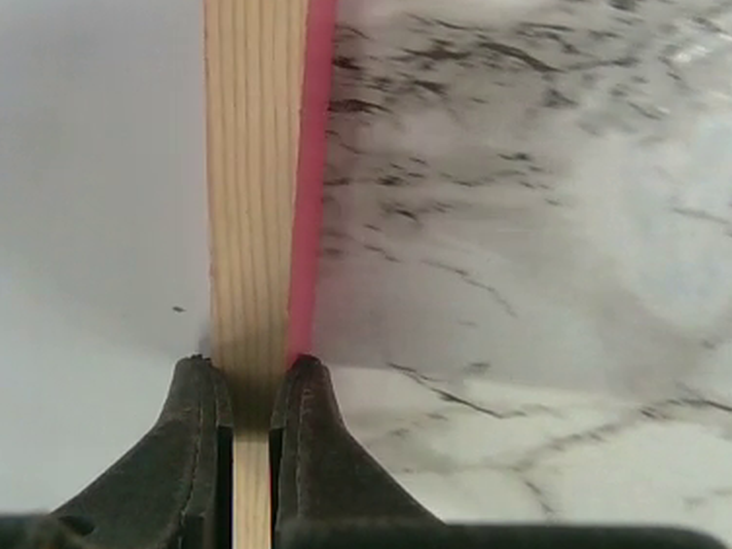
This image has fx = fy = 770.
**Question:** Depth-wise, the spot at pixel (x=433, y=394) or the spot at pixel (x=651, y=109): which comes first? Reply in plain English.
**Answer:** Out of the spot at pixel (x=433, y=394) and the spot at pixel (x=651, y=109), closest to the camera is the spot at pixel (x=651, y=109).

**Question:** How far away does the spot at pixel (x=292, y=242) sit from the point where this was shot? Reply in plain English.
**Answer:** The spot at pixel (x=292, y=242) appears at a camera distance of 11.9cm.

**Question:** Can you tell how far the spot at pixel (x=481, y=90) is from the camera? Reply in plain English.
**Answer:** Relative to the camera, the spot at pixel (x=481, y=90) sits at a depth of 11.9cm.

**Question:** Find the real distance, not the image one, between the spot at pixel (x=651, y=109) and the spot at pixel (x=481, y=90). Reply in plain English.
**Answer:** In the real scene, the spot at pixel (x=651, y=109) and the spot at pixel (x=481, y=90) are separated by 2.5cm, point to point.

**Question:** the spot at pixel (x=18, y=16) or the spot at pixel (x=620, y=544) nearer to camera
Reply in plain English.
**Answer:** Checking the spot at pixel (x=18, y=16) against the spot at pixel (x=620, y=544), the one with less depth is the spot at pixel (x=620, y=544).

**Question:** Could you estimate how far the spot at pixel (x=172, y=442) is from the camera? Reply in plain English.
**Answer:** In this image, the depth of the spot at pixel (x=172, y=442) is roughly 9.8cm.

